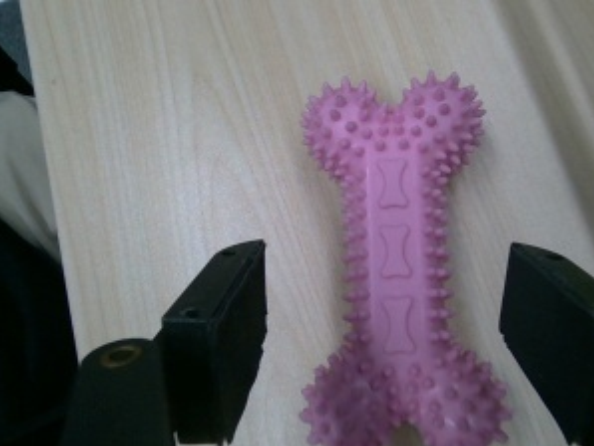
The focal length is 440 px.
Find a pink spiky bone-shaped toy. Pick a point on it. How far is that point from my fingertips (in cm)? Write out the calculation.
Where the fingertips would meet: at (376, 264), depth: about 11.2 cm
Pink spiky bone-shaped toy: at (403, 375), depth: about 11.7 cm
Ahead = object depth - fingertip depth = 11.7 - 11.2 = 0.5 cm
Right of the fingertips: about 0.8 cm
Down from the fingertips: about 3.1 cm
Straight-line distance = sqrt(ahead^2 + right^2 + down^2) = sqrt(0.5^2 + 0.8^2 + 3.1^2) = 3.2 cm
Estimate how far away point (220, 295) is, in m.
0.076
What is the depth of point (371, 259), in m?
0.126
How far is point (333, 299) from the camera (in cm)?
15.1
